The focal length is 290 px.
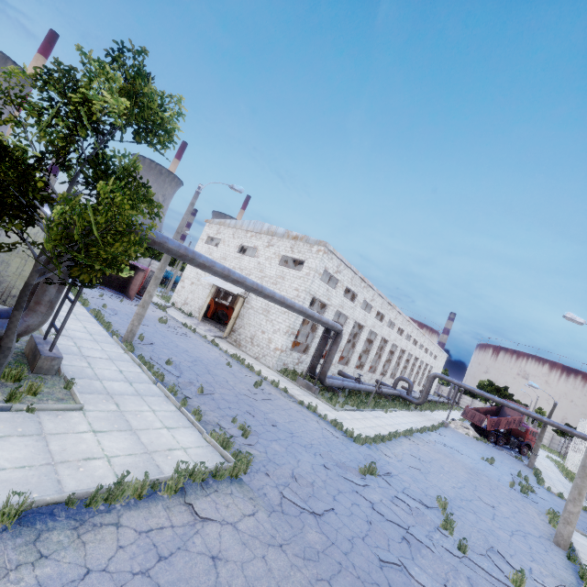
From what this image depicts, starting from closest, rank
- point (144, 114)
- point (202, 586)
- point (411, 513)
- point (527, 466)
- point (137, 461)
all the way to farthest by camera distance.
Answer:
point (202, 586)
point (137, 461)
point (144, 114)
point (411, 513)
point (527, 466)

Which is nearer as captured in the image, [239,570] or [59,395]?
[239,570]

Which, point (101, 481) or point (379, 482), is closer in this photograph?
point (101, 481)

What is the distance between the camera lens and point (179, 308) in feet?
110

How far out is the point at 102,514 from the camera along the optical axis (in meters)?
5.18

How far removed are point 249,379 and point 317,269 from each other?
11046mm

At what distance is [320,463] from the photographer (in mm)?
10789

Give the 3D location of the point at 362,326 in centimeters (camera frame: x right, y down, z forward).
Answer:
(813, 393, 3444)

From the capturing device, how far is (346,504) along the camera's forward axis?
347 inches

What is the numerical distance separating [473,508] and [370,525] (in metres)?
7.86

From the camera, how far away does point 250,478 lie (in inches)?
318

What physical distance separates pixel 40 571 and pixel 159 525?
71.6 inches

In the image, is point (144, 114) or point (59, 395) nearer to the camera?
point (144, 114)

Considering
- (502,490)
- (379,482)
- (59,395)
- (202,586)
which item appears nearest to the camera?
(202,586)

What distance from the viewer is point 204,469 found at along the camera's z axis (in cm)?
705

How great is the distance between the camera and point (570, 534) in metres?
12.6

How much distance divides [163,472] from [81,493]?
1.87 m

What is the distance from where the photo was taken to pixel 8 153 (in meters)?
6.37

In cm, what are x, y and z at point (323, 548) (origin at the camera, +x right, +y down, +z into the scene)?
(67, 577, 663)

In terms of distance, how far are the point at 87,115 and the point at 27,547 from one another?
8056 millimetres

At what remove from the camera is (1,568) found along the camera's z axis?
384cm

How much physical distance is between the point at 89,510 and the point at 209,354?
14.7m

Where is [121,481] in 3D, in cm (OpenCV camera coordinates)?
(-335, 367, 571)
